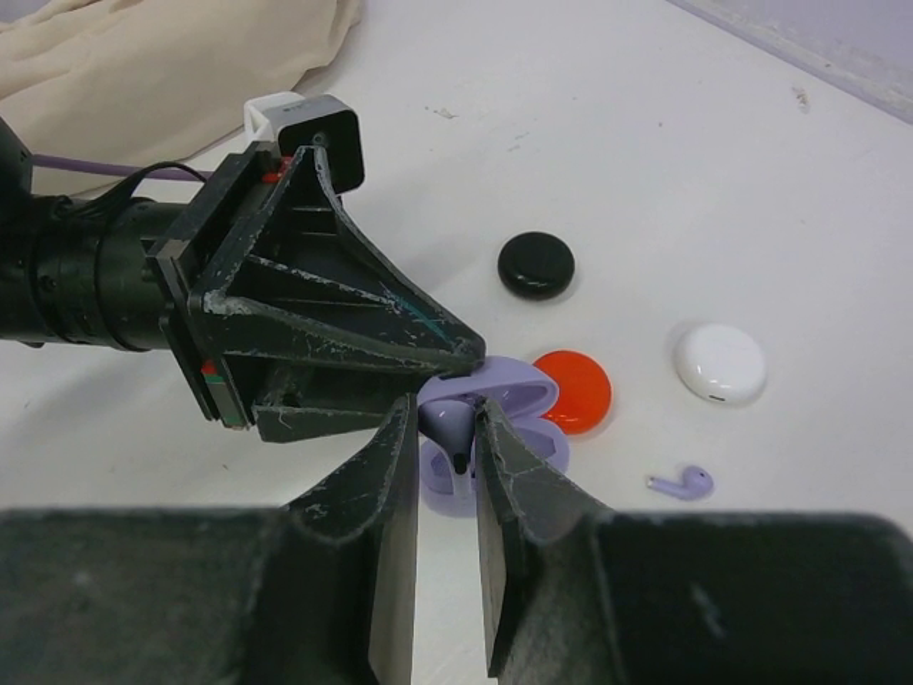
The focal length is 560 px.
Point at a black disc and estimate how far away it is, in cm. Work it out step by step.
Pixel: (537, 260)
Edges: (498, 266), (574, 266)
Apparent size = 574 - 498 = 76 px
Physical size ≈ 4.7 cm
Distance = focal length × physical size / apparent size = 560 × 4.7 / 76 = 34.6 cm
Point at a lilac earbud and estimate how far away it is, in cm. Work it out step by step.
Pixel: (695, 485)
Edges: (660, 492), (711, 478)
Apparent size = √((711 - 660)² + (492 - 478)²) = 53 px
Physical size ≈ 2.7 cm
Distance = focal length × physical size / apparent size = 560 × 2.7 / 53 = 28.5 cm
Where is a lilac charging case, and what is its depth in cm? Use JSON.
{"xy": [508, 381], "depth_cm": 16.6}
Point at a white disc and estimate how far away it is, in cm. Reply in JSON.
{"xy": [721, 364], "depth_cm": 31.2}
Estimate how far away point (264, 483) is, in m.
0.30
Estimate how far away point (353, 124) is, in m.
0.26
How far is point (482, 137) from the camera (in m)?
0.43
